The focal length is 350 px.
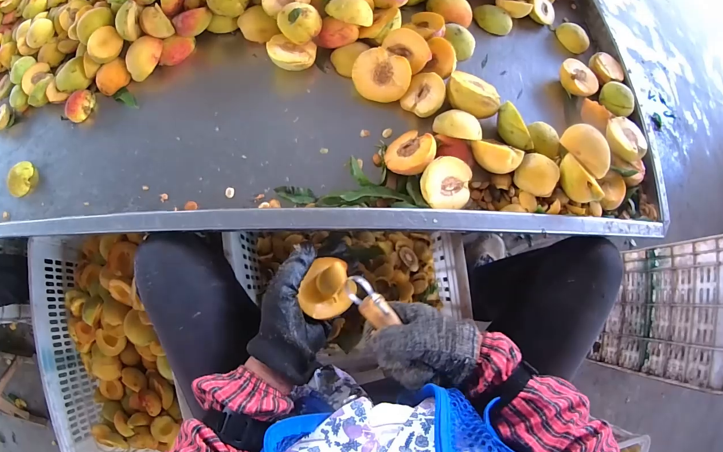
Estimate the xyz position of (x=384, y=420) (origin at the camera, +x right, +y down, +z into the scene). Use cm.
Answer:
(2.1, 16.1, 26.2)

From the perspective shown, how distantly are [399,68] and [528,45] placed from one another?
0.872 ft

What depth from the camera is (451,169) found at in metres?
0.374

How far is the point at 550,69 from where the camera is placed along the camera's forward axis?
0.474 metres

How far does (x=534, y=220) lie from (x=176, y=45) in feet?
1.756

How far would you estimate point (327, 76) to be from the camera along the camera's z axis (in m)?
0.452

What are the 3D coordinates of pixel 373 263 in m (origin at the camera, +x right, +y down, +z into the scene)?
(0.021, 0.066, 0.615)

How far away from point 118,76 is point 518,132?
1.845 feet

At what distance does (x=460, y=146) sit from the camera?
40.0cm

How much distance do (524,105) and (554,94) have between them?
72mm

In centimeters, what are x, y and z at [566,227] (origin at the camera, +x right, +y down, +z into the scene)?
(24.3, -0.3, 36.9)

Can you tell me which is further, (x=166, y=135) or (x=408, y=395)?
(x=166, y=135)

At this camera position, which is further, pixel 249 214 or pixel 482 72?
pixel 482 72

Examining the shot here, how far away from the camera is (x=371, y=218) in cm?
35.6

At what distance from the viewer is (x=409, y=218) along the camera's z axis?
360 mm

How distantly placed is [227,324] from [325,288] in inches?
5.35

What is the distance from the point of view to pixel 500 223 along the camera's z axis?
1.185 ft

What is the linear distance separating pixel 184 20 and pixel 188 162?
8.24 inches

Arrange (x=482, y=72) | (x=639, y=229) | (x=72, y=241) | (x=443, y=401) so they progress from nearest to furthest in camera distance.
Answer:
(x=443, y=401) < (x=639, y=229) < (x=482, y=72) < (x=72, y=241)

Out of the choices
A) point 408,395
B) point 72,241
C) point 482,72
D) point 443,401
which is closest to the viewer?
point 443,401

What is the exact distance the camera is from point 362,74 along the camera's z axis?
1.347 feet

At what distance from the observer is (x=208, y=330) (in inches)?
13.64
